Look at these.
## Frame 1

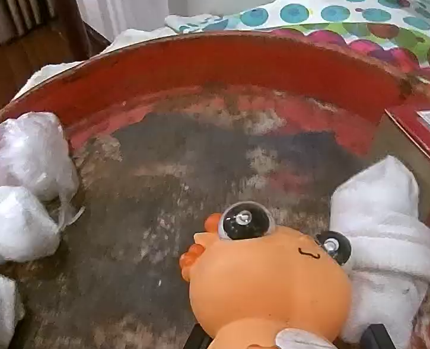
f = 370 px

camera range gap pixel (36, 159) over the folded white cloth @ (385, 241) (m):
0.062
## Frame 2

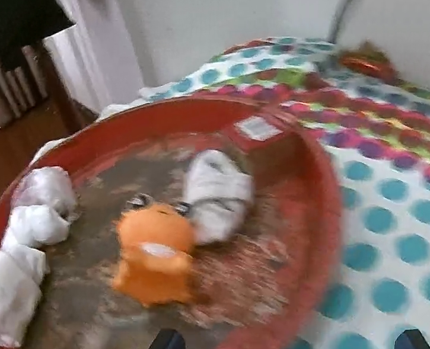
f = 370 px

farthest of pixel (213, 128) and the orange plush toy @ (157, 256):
pixel (213, 128)
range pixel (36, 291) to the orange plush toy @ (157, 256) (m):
0.121
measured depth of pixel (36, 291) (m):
0.247
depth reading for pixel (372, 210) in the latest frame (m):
0.245
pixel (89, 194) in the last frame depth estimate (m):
0.348
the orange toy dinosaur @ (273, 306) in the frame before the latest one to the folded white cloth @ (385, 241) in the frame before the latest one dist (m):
0.047
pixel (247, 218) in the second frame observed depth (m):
0.268
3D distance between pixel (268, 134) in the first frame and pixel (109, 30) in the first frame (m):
1.448
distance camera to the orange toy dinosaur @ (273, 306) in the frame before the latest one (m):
0.088
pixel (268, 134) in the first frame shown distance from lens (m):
0.207
